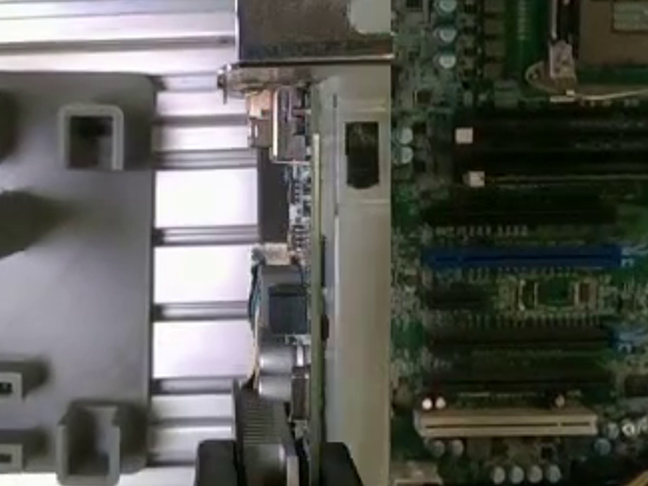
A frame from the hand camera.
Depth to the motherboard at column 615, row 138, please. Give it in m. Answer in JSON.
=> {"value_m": 0.399}
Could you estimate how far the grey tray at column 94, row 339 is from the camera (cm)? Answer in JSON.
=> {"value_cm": 39.2}
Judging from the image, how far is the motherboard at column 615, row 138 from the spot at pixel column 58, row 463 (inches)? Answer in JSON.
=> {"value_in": 12.1}
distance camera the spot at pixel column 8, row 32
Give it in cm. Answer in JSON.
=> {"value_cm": 38.0}
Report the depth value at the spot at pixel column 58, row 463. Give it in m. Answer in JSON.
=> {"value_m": 0.359}
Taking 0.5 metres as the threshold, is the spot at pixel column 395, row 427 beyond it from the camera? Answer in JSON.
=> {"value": false}
